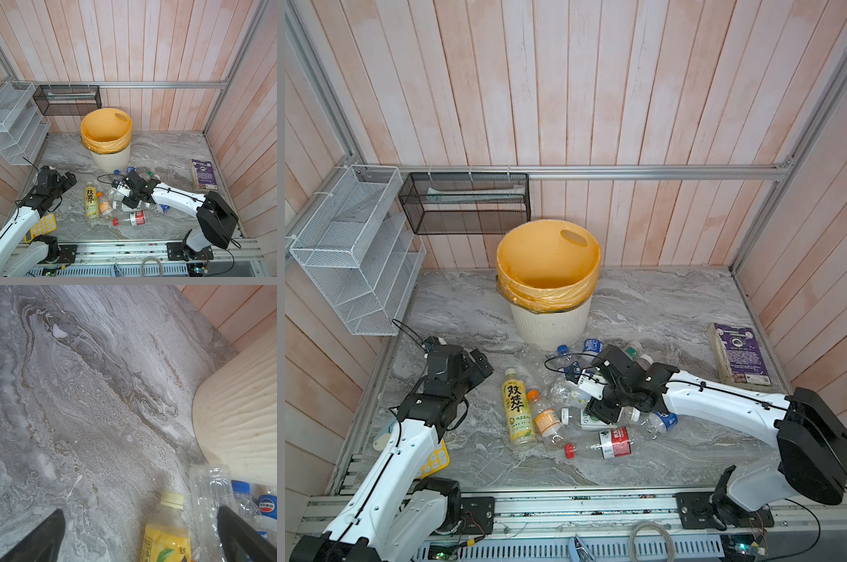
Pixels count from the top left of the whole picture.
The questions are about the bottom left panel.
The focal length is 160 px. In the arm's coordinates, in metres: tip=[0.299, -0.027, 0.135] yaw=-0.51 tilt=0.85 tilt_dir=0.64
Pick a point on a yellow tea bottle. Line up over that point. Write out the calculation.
Yellow tea bottle: at (165, 536)
Where the gripper would land: (98, 497)
Offset right in the image: about 0.070 m
Offset up in the image: about -0.039 m
Image right, in the arm's axes = (cos(yaw), sin(yaw)) = (cos(-0.51), sin(-0.51)) = (0.873, -0.488)
Image up, in the arm's axes = (-sin(yaw), cos(yaw)) = (0.488, 0.873)
Move = offset right * image right + offset up * image up = 0.070 * (0.873, -0.488) + (-0.039) * (0.488, 0.873) = (0.042, -0.068) m
Goal = tip + move = (0.299, -0.027) + (0.042, -0.068) = (0.341, -0.095) m
Length of the move = sqrt(0.042^2 + (-0.068)^2) = 0.080 m
Already lined up (within 0.02 m)? 0.080 >= 0.02, so no
